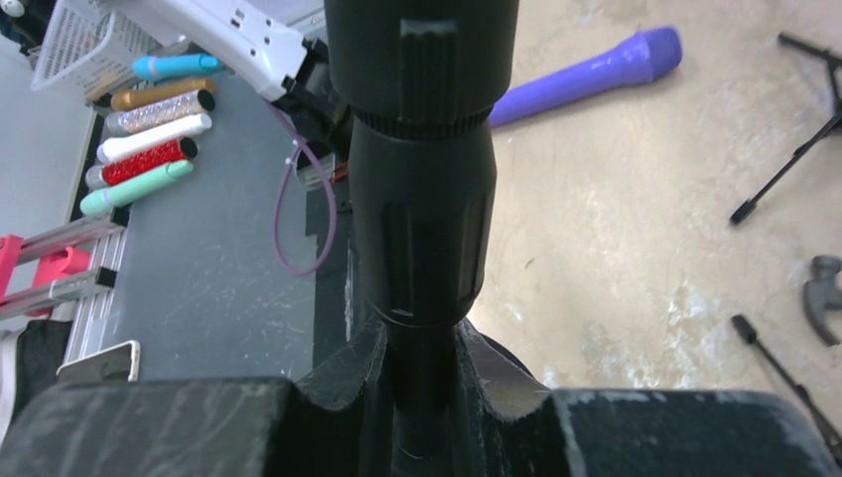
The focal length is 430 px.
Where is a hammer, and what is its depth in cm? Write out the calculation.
Pixel: (816, 297)
Edge pixels: (822, 255), (822, 340)
Size in the image = 340 - 255 = 85 px
True size ≈ 6.3 cm
Distance from the camera = focal length * true size / size in the image = 430 * 6.3 / 85 = 31.9 cm
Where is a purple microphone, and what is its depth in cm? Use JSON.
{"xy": [644, 57], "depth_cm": 40.6}
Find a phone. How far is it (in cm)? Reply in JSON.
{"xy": [112, 365], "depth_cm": 60.3}
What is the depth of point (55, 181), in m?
2.251
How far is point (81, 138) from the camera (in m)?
2.475
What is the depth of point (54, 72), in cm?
100.3
